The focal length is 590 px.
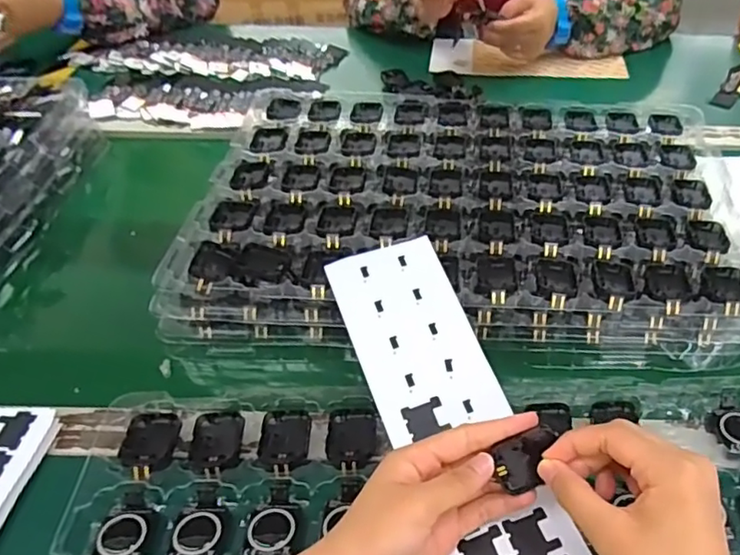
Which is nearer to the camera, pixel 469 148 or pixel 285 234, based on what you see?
pixel 285 234

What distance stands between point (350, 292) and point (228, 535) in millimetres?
188

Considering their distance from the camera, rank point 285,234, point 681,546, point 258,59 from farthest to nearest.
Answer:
1. point 258,59
2. point 285,234
3. point 681,546

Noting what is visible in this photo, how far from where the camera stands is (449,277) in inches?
18.29

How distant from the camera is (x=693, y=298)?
1.422ft

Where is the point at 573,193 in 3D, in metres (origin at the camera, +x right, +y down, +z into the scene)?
(0.194, -0.078, 0.550)

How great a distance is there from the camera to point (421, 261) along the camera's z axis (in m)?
0.471

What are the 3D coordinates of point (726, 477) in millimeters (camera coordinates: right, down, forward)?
(239, 133, 353)

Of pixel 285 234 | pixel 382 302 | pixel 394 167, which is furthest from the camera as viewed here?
pixel 394 167

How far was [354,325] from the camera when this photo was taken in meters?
0.441

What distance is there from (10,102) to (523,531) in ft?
2.244

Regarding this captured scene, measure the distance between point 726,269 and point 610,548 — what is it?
0.290m

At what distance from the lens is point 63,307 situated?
2.251ft

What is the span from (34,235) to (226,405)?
33.9cm

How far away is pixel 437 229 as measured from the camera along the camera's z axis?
52.5 centimetres

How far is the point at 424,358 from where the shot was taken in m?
0.423

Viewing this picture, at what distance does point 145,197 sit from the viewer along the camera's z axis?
118.0cm

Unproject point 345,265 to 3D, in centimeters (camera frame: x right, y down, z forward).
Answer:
(-1.6, -0.7, 47.6)

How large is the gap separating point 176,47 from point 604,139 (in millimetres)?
642

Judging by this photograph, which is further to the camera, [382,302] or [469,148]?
[469,148]

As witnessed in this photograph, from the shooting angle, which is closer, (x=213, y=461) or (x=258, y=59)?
(x=213, y=461)

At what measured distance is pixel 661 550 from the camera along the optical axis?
0.825ft

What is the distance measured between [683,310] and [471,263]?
0.564 feet
